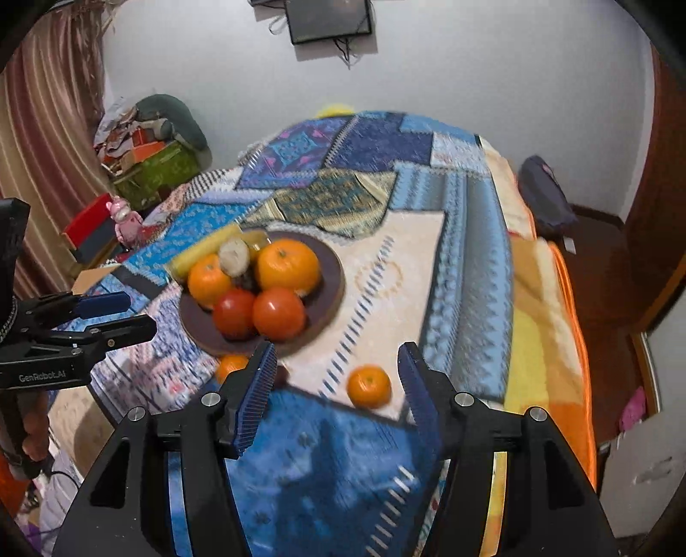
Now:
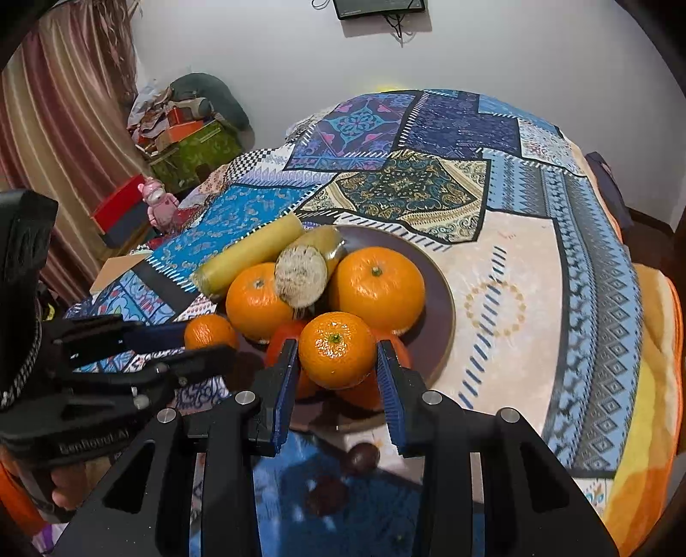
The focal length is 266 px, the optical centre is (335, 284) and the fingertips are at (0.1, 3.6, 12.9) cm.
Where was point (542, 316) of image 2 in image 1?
[415, 281]
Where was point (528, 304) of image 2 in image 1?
[405, 274]
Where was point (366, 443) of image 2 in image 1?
[279, 366]
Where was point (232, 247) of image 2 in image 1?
[190, 248]
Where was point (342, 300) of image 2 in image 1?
[261, 273]
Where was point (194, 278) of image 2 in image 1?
[165, 273]
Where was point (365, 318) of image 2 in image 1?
[276, 283]
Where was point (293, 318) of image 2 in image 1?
[232, 284]
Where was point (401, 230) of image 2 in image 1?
[316, 232]
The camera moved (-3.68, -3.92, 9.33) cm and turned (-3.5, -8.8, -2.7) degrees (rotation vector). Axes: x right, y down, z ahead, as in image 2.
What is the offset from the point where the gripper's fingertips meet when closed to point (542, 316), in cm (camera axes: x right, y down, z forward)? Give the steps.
In image 1: (415, 281)
Lens distortion: too large to triangulate
Depth by eye ≈ 15.9 cm
Right of the camera ≈ 16.1 cm
Down from the camera ≈ 2.5 cm
From the fingertips = (right, down, depth) - fingertips = (16.1, 2.5, 15.9) - (0.1, 3.6, 12.9) = (16.0, -1.1, 3.0) cm
If I closed now, would that point be between the fingertips? no
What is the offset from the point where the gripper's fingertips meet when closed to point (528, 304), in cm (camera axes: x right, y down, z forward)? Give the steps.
In image 1: (405, 274)
Lens distortion: too large to triangulate
Depth by eye ≈ 17.1 cm
Right of the camera ≈ 15.5 cm
Down from the camera ≈ 1.6 cm
From the fingertips = (right, down, depth) - fingertips = (15.5, 1.6, 17.1) - (0.1, 3.6, 12.9) = (15.4, -2.0, 4.2) cm
If I closed now, would that point be between the fingertips? no
